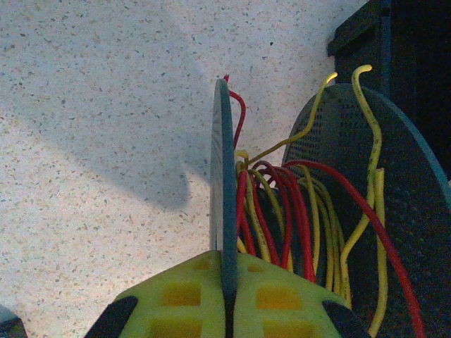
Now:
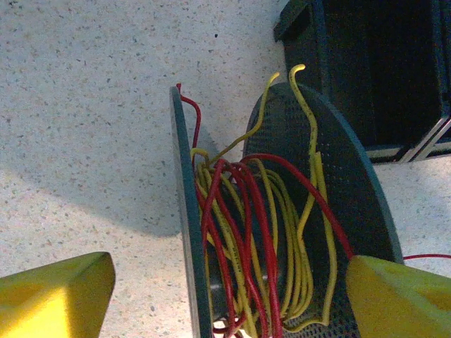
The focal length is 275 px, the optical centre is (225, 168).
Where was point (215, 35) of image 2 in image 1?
[271, 43]
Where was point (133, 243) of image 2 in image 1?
[166, 238]
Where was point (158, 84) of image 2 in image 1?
[210, 84]
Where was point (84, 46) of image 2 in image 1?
[144, 38]
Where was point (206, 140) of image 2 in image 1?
[249, 144]
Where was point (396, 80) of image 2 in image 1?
[447, 108]
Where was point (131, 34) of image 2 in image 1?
[190, 32]
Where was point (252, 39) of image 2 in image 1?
[305, 51]
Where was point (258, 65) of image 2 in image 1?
[308, 77]
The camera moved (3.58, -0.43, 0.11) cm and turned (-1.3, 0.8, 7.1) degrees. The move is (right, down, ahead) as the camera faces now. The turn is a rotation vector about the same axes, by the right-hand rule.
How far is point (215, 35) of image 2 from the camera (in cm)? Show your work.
In image 1: (271, 43)
Lens distortion: small
With the camera's turn undone = (271, 43) rotated by (1.3, -0.8, -7.1) degrees = (251, 31)
Disparity in x = 251 - 215 = 36 px
Pixels from centre = 251 - 225 = 26 px
Depth = (focal length * move right - pixels from centre * move ahead) / disparity = (275 * 3.58 - 26 * 0.11) / 36 = (984.5 - 2.86) / 36 = 981.64 / 36 = 27.3 cm
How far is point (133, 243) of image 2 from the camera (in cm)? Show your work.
In image 1: (166, 238)
Lens distortion: small
With the camera's turn undone = (166, 238) rotated by (1.3, -0.8, -7.1) degrees = (171, 239)
Disparity in x = 171 - 133 = 38 px
Pixels from centre = 171 - 225 = -54 px
Depth = (focal length * move right - pixels from centre * move ahead) / disparity = (275 * 3.58 - (-54) * 0.11) / 38 = (984.5 - (-5.94)) / 38 = 990.44 / 38 = 26.1 cm
